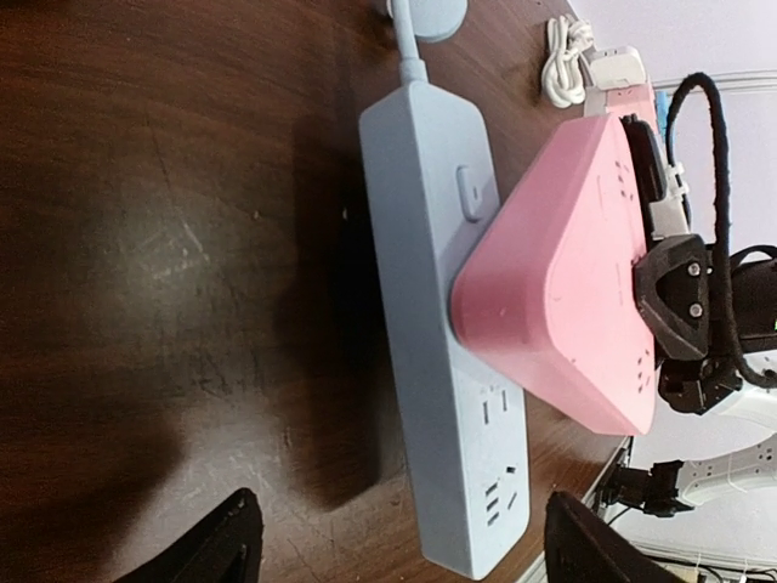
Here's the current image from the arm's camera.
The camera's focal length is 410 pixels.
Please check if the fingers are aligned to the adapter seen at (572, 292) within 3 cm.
No.
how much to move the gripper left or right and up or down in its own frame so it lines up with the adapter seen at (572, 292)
Right 4.5 cm, up 4.7 cm.
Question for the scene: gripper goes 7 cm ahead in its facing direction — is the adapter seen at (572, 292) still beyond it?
No.
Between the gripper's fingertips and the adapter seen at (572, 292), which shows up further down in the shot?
The gripper's fingertips.
